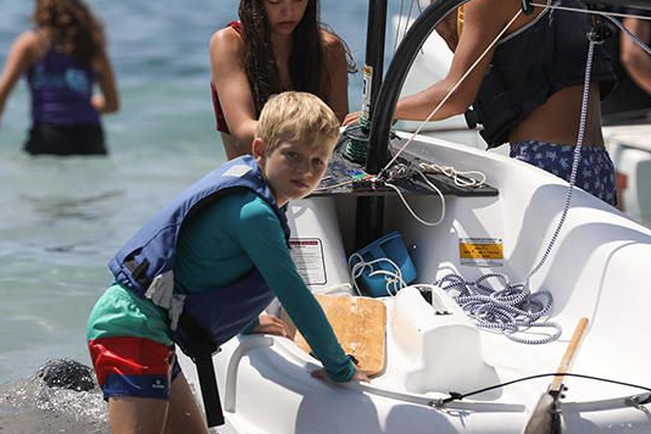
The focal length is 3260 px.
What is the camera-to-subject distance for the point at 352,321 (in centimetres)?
827

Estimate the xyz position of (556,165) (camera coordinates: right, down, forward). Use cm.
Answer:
(68, -15, 957)

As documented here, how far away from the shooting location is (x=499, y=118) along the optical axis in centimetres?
953

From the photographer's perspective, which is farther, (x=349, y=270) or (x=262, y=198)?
(x=349, y=270)

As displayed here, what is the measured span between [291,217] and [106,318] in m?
2.38

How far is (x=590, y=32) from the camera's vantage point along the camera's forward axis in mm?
9030

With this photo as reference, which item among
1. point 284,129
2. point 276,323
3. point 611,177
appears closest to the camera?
point 284,129

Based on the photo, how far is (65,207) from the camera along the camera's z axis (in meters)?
17.0

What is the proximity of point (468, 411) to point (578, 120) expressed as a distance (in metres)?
2.61

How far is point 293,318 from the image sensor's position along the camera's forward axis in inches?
275

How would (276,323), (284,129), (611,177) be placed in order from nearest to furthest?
(284,129) → (276,323) → (611,177)

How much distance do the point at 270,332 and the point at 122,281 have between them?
1.00m

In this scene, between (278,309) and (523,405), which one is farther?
(278,309)

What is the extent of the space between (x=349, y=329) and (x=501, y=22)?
135 cm

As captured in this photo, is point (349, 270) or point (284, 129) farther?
point (349, 270)

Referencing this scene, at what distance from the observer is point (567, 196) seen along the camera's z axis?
918cm

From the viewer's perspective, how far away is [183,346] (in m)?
7.11

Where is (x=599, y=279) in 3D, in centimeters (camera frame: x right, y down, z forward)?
(73, 17, 865)

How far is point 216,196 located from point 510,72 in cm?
265

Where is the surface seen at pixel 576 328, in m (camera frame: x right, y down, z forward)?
(0.64, 0.29, 8.37)

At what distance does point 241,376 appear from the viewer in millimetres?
7770

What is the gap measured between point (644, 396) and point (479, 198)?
8.51 feet

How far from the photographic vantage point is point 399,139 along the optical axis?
399 inches
